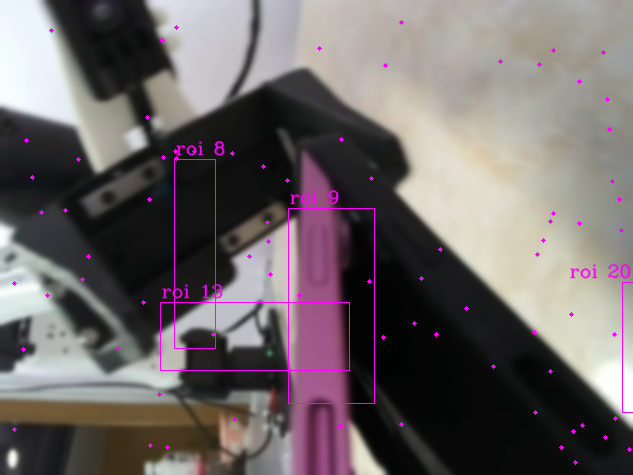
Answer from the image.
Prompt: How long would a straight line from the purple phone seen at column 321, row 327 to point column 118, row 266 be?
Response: 14.8 centimeters

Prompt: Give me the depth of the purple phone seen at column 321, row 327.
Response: 7.4 centimeters

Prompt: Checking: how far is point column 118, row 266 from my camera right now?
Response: 19.8 centimeters

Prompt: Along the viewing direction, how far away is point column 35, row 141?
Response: 23.9 centimeters

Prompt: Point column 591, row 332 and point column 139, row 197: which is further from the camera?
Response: Point column 139, row 197

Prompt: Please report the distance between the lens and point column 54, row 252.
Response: 14.6 centimeters

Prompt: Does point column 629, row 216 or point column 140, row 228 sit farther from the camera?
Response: Point column 140, row 228

